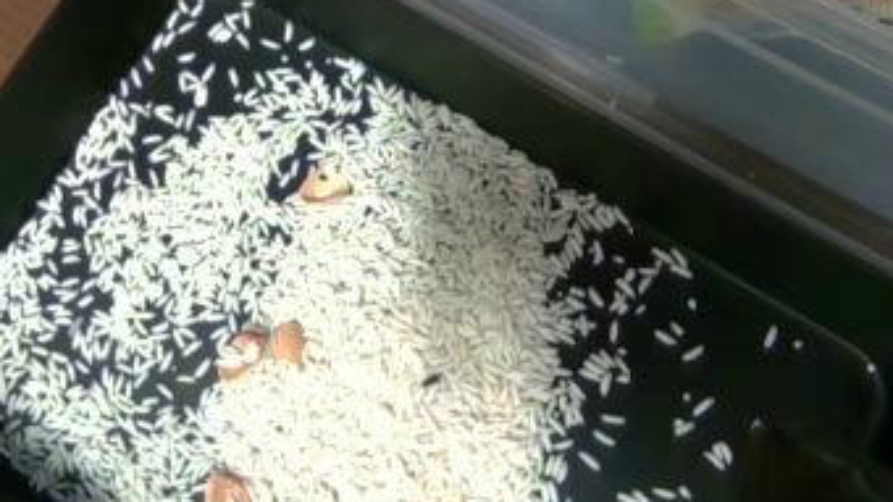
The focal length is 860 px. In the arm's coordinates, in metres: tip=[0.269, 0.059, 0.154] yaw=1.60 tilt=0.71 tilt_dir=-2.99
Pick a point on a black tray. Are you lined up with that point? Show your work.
Black tray: at (781, 279)
Where the gripper would land if lowered vertically: (395, 416)
Error right in the picture ≈ 0.110 m
Error up in the picture ≈ 0.039 m
Picture right, in the arm's axes = (cos(yaw), sin(yaw)) = (cos(1.60), sin(1.60)) = (-0.029, 1.000)
Picture up, in the arm's axes = (-sin(yaw), cos(yaw)) = (-1.000, -0.029)
Move = error right × picture right + error up × picture up = 0.110 × (-0.029, 1.000) + 0.039 × (-1.000, -0.029) = (-0.042, 0.109) m
New position = tip + move = (0.269, 0.059) + (-0.042, 0.109) = (0.227, 0.168) m
Distance to move = √((-0.042)² + 0.109²) = 0.117 m
Lined up (within 0.02 m)? 0.117 ≥ 0.02, so no
